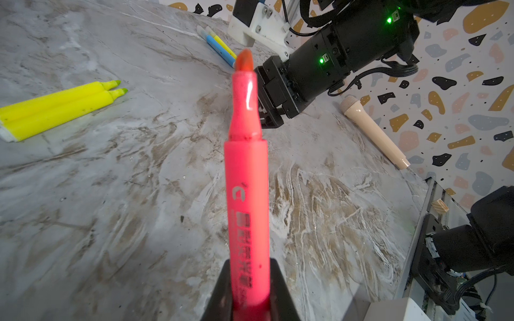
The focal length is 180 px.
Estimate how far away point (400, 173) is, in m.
0.475
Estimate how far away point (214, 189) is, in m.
0.224
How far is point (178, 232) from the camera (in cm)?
18.1
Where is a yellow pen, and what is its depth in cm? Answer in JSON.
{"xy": [207, 28], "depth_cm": 43.9}
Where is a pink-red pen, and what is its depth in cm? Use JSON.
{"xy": [245, 146], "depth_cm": 5.4}
